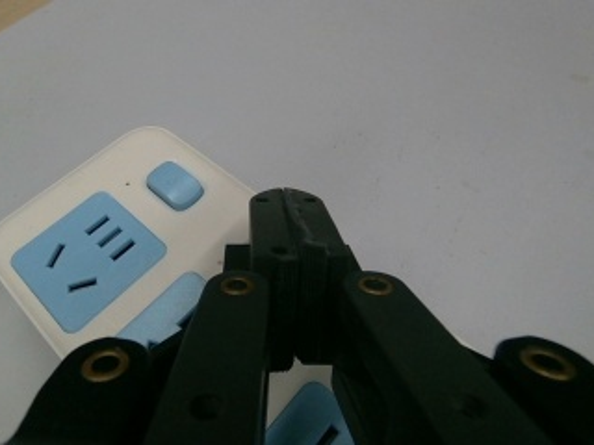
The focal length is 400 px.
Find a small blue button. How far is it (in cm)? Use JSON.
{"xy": [175, 186], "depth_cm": 12.4}
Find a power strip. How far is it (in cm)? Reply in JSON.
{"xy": [60, 251], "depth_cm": 11.6}
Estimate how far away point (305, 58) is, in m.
0.20
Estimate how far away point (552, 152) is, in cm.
16.0
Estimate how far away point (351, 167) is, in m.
0.16
